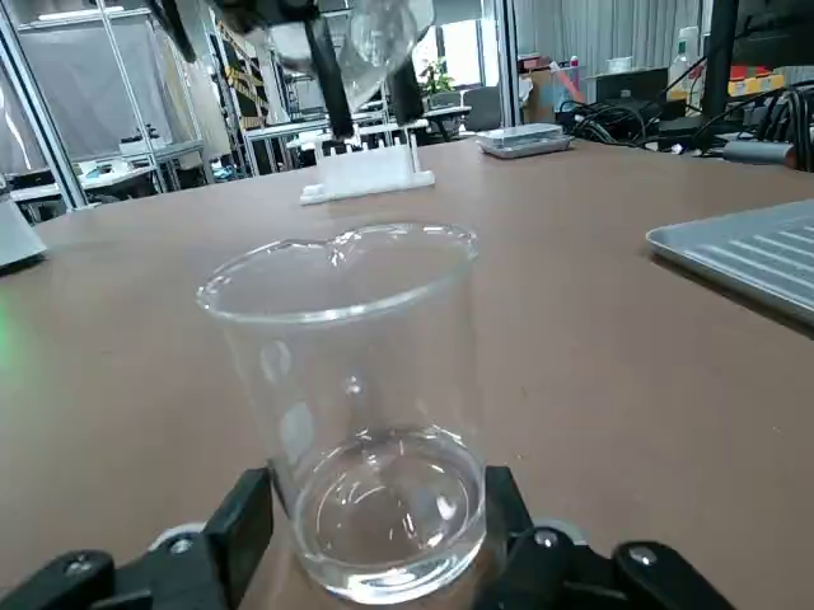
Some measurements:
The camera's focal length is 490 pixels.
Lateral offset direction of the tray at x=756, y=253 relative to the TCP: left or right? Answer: Right
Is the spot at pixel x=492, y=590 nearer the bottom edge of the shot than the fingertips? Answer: Yes
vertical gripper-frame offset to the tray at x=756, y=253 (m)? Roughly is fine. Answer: Up by 0.07 meters
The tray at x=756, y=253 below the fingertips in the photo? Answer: No
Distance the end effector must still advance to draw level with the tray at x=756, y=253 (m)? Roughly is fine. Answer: Around 0.19 meters
